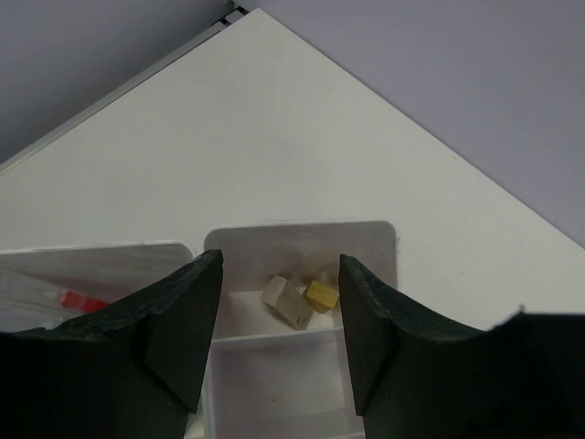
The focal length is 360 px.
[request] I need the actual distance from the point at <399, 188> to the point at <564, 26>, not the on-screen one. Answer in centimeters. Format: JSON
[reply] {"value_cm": 16.4}
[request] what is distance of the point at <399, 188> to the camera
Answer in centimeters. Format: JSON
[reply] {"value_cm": 34.1}
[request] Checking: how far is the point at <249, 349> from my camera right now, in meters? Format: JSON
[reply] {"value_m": 0.269}
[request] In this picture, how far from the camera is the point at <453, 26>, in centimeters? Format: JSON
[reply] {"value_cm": 28.4}
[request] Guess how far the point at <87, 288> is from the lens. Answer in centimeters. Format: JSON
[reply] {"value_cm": 18.7}
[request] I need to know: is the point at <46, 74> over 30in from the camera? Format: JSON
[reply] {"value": false}
